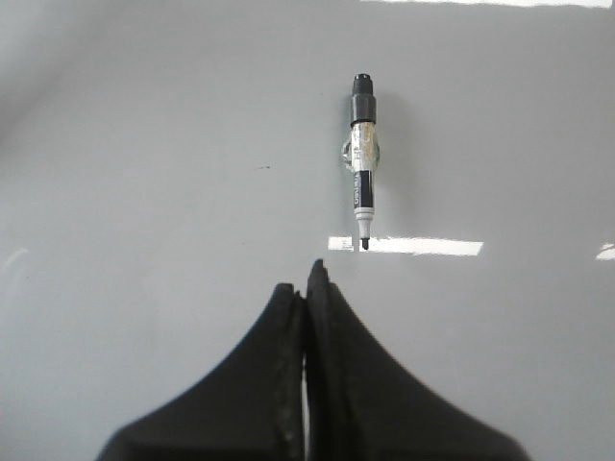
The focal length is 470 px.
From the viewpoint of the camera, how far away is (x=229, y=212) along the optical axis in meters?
0.368

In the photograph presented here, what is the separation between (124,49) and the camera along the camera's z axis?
394mm

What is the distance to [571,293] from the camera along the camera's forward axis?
0.363m

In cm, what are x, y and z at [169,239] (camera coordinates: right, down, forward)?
(-10.7, 2.4, 36.4)

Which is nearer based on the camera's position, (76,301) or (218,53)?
(76,301)

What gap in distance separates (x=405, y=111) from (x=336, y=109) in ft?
0.182

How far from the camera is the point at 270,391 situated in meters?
0.071

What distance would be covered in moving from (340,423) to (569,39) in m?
0.428

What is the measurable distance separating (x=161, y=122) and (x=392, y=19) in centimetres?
21.0

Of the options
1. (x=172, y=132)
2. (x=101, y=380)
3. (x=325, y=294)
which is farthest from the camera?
(x=172, y=132)

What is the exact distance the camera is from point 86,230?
1.197ft

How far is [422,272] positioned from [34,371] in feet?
0.972

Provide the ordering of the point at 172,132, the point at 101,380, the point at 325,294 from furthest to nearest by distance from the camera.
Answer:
1. the point at 172,132
2. the point at 101,380
3. the point at 325,294

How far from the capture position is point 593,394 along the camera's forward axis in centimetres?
35.4

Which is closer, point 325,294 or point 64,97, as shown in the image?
point 325,294

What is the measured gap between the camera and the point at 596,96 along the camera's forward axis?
1.275 ft

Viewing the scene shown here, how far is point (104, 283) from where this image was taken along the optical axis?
0.358 m

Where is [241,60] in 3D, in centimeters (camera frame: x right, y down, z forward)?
(-5.5, -12.3, 39.2)

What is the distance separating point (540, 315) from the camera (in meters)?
0.360

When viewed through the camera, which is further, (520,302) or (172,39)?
(172,39)

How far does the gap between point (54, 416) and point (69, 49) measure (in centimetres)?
28.7

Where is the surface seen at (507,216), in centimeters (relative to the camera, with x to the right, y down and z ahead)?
(15.6, 0.6, 37.1)

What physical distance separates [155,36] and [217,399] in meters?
0.388
